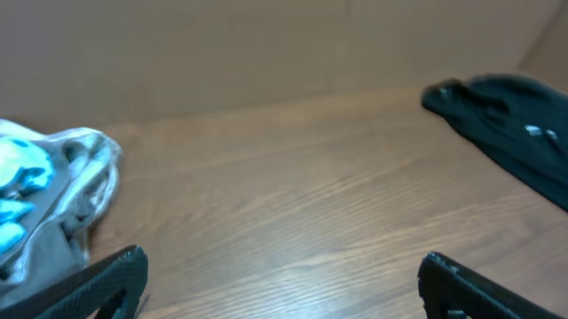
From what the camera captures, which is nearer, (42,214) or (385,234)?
(42,214)

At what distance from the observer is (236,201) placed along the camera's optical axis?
17.53 inches

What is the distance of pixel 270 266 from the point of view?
1.231ft

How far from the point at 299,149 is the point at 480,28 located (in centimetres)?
58.4

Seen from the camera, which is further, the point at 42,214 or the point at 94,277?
the point at 42,214

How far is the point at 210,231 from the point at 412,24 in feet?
1.975

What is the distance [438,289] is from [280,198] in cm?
37.6

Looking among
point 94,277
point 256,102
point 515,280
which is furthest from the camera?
point 256,102

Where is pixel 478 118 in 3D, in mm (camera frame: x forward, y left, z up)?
(639, -433, 94)

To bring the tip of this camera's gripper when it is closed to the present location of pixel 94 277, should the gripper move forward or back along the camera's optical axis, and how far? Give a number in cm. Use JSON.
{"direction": "back", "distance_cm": 2.5}

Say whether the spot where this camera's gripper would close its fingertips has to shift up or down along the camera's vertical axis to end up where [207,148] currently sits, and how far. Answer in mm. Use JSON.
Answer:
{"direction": "up", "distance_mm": 55}

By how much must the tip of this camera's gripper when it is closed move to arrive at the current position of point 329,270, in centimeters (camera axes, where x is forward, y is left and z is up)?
(28.2, -6.0, -11.1)

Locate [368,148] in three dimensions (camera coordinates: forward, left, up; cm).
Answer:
(56.3, -16.3, 2.3)

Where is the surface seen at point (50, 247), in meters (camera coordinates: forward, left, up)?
(0.290, 0.239, -0.089)

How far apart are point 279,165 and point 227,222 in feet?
0.471

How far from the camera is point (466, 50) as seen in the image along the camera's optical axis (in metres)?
0.752

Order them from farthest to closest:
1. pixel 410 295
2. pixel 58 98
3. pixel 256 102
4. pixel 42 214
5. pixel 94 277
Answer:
pixel 256 102
pixel 58 98
pixel 410 295
pixel 42 214
pixel 94 277

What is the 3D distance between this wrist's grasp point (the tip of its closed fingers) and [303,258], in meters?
0.309

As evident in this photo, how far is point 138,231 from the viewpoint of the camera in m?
0.396

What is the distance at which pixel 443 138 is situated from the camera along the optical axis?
606 mm

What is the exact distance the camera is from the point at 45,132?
520mm

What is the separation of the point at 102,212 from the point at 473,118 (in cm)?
74.0

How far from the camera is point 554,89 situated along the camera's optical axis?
81.5cm

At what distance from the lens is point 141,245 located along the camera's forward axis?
38.2 centimetres

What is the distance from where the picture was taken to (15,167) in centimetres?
32.5

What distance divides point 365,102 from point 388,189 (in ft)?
0.884

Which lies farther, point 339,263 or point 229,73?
point 229,73
